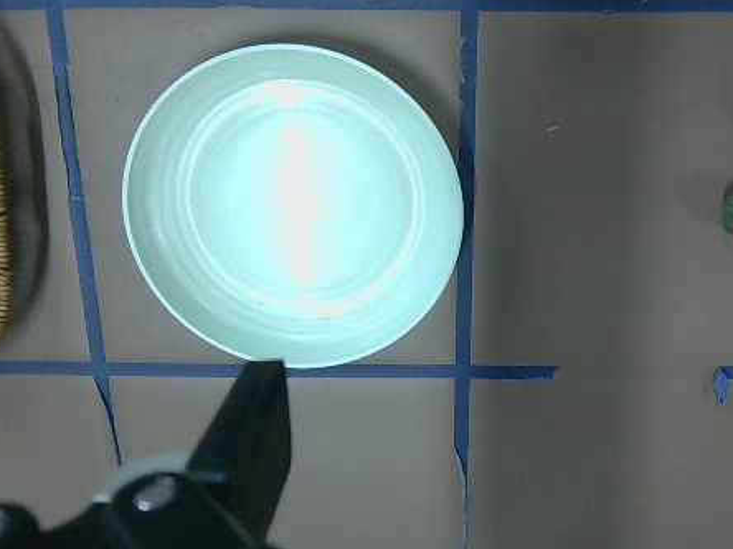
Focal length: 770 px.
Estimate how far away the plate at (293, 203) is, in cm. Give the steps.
True size ≈ 19.6 cm
Edge pixels: (122, 206), (461, 206)
Apparent size = 461 - 122 = 339 px
Distance from the camera = focal length × true size / apparent size = 770 × 19.6 / 339 = 44.5 cm
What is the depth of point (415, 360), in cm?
50.4
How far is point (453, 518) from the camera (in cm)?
54.0
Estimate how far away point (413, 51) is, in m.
0.446
